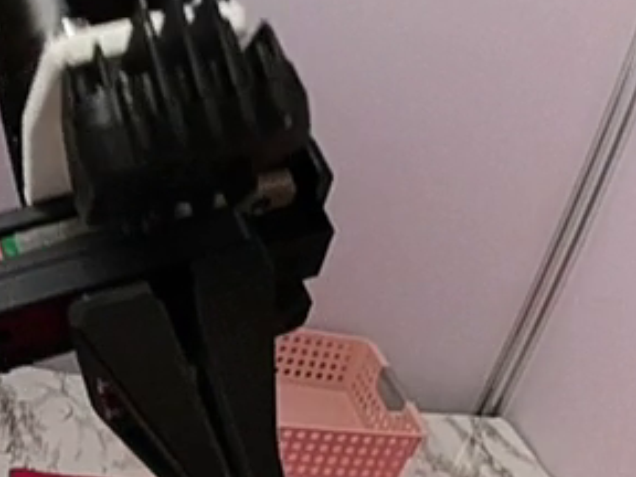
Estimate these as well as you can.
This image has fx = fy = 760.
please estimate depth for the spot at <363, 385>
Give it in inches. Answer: 36.9 in
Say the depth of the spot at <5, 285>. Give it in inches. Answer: 6.2 in
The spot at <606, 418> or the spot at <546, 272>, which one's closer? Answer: the spot at <606, 418>
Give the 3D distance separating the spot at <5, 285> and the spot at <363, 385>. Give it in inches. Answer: 31.9 in
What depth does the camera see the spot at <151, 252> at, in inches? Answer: 6.6 in
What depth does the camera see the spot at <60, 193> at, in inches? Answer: 6.8 in
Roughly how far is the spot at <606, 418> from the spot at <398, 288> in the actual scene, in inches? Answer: 12.3 in
